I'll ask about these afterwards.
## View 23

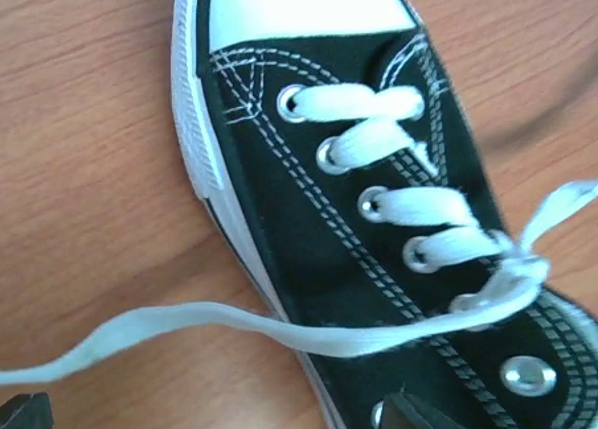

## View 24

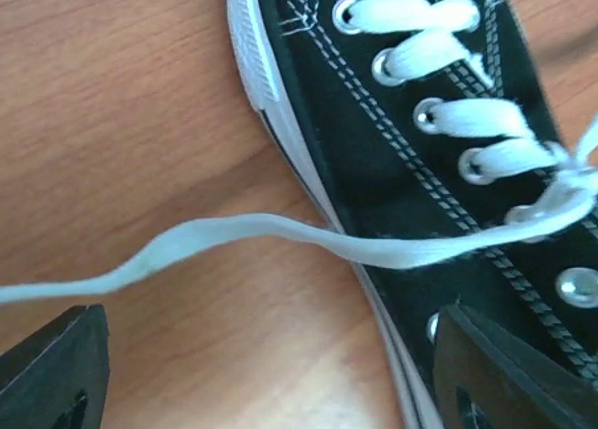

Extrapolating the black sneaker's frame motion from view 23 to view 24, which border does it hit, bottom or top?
top

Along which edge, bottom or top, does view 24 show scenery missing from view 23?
bottom

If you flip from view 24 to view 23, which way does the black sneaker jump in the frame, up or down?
down

